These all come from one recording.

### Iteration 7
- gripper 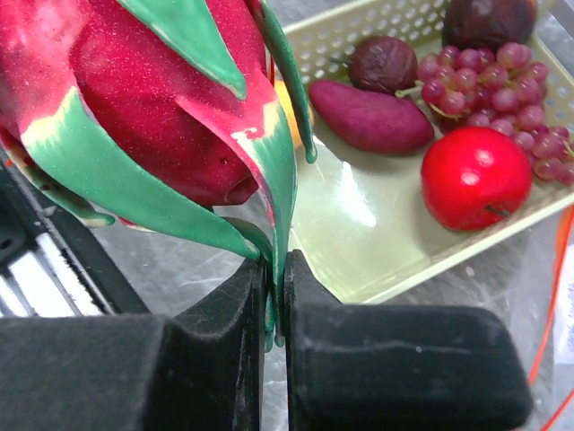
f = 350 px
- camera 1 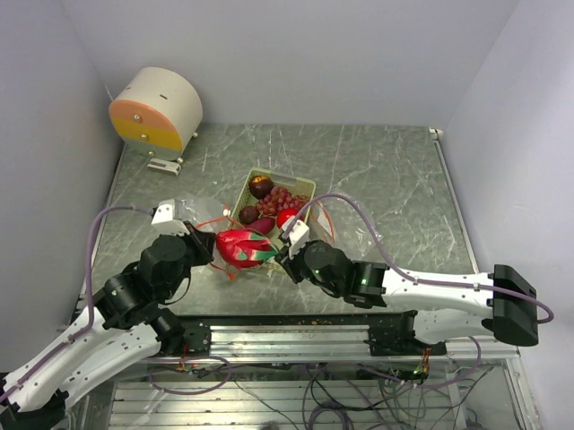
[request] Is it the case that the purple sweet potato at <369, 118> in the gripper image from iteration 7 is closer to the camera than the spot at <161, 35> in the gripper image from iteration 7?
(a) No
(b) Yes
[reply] (a)
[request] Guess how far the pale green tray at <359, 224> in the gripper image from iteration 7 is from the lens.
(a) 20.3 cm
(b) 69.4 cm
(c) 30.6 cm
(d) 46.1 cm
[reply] (c)

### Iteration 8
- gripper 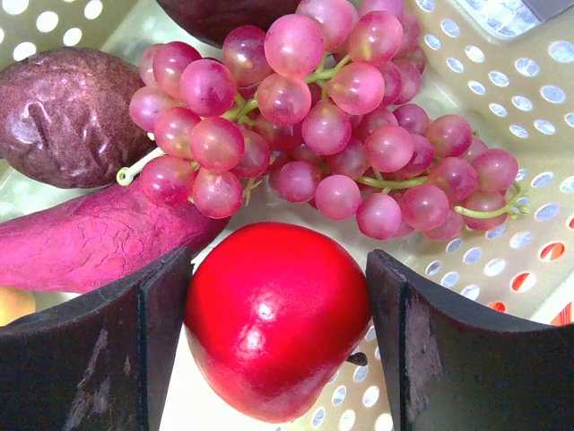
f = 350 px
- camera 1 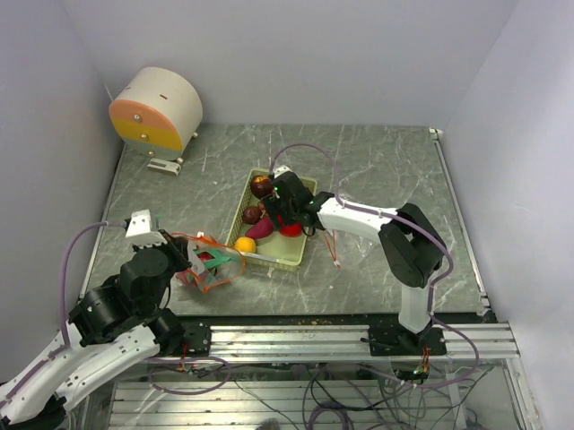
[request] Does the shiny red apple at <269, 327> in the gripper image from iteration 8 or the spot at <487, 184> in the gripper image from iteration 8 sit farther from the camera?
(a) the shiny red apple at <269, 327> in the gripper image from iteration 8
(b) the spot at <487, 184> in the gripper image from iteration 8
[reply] (b)
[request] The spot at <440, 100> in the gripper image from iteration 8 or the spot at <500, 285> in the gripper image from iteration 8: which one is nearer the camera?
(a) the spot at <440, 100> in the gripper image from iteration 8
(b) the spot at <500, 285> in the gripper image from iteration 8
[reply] (b)
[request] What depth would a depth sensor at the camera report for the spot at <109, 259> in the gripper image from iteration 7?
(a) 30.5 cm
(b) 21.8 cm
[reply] (a)
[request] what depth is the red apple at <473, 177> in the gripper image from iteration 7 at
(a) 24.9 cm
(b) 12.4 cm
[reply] (a)
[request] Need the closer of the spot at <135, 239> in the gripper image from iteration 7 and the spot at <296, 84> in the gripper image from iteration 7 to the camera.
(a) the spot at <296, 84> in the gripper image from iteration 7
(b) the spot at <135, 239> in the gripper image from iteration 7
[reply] (a)
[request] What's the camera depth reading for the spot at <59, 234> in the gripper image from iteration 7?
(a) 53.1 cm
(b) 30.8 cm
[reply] (b)
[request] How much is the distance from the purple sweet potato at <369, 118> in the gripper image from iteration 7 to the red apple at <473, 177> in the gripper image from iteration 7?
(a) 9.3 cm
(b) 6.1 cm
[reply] (a)
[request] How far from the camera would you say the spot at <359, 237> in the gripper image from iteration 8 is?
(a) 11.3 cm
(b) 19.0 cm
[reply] (b)
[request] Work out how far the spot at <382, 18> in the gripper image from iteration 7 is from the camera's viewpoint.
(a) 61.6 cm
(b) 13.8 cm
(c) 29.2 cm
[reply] (c)
